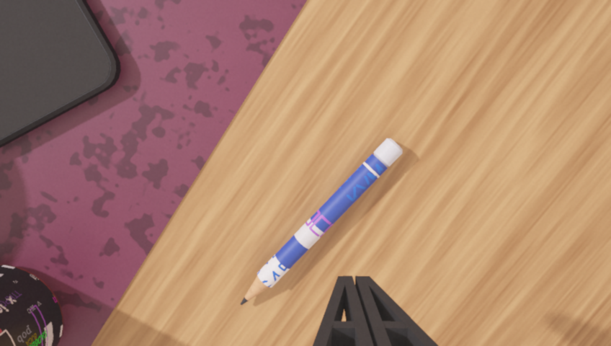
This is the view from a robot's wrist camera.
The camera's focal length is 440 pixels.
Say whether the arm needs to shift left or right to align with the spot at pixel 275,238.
For the spot at pixel 275,238, it's left.
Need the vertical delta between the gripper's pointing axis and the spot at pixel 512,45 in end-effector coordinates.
The spot at pixel 512,45 is 6.8 centimeters up.
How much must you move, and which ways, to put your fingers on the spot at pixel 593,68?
11.5 centimeters to the right, 5.8 centimeters up and 9.0 centimeters forward, relative to the hand.
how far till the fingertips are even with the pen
Close to 7.7 centimeters.
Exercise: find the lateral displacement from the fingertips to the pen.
Something like 0.4 centimeters to the left.
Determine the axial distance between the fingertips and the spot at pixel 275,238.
Something like 8.5 centimeters.
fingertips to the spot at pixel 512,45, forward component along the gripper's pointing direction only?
9.0 centimeters or so.
